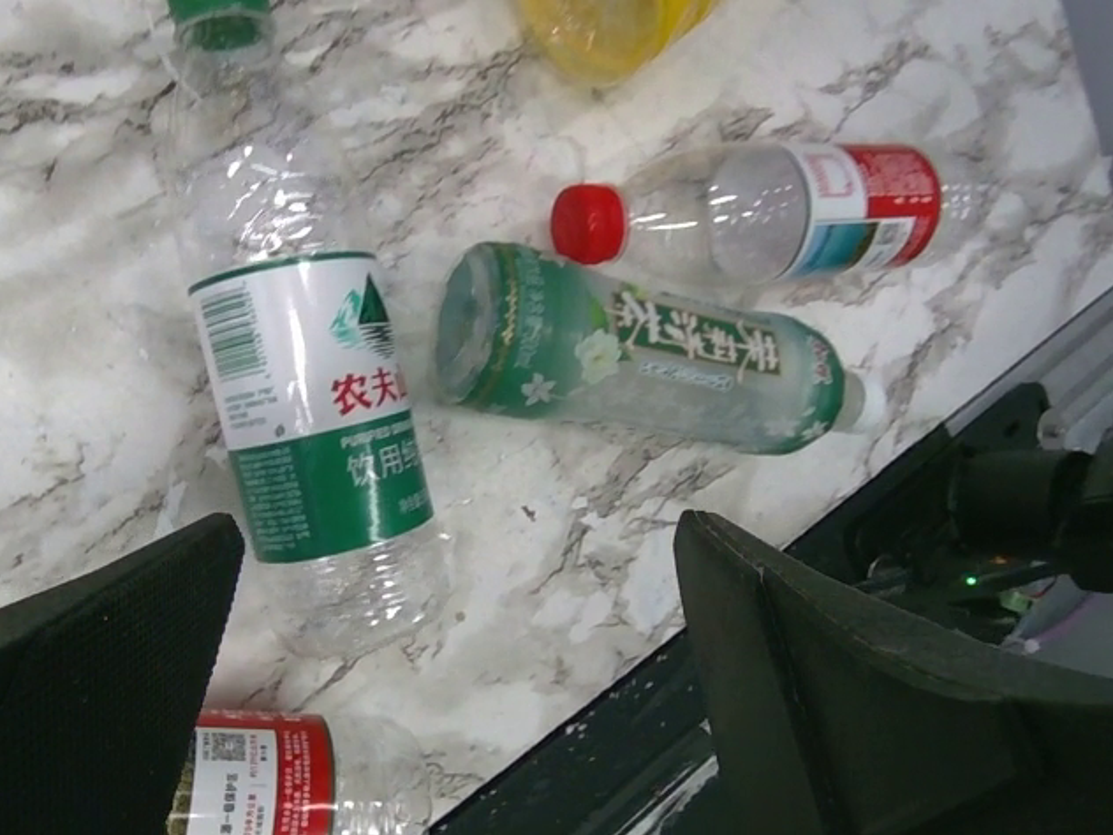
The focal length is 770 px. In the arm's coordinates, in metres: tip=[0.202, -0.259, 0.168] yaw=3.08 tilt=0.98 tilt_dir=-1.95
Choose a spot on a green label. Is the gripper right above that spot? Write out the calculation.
Green label: at (333, 485)
Spot straight below the gripper: (335, 501)
Offset right in the image ~ 0.000 m
Offset up in the image ~ 0.006 m
Image right, in the arm's axes = (cos(yaw), sin(yaw)) = (cos(3.08), sin(3.08)) = (-0.998, 0.062)
Image up, in the arm's axes = (-sin(yaw), cos(yaw)) = (-0.062, -0.998)
Move = offset right * image right + offset up * image up = 0.000 * (-0.998, 0.062) + 0.006 * (-0.062, -0.998) = (0.000, -0.006) m
Target = tip + move = (0.202, -0.259) + (0.000, -0.006) = (0.202, -0.265) m
Length of the move = sqrt(0.000**2 + (-0.006)**2) = 0.006 m
Lined up (within 0.02 m)? 0.006 < 0.02, so yes
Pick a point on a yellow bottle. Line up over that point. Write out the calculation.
Yellow bottle: at (603, 36)
Spot straight below the gripper: (335, 501)
Offset right in the image ~ 0.114 m
Offset up in the image ~ 0.184 m
Image right, in the arm's axes = (cos(yaw), sin(yaw)) = (cos(3.08), sin(3.08)) = (-0.998, 0.062)
Image up, in the arm's axes = (-sin(yaw), cos(yaw)) = (-0.062, -0.998)
Move = offset right * image right + offset up * image up = 0.114 * (-0.998, 0.062) + 0.184 * (-0.062, -0.998) = (-0.125, -0.177) m
Target = tip + move = (0.202, -0.259) + (-0.125, -0.177) = (0.077, -0.436) m
Length of the move = sqrt((-0.125)**2 + (-0.177)**2) = 0.217 m
Already lined up (within 0.02 m)? 0.217 >= 0.02, so no
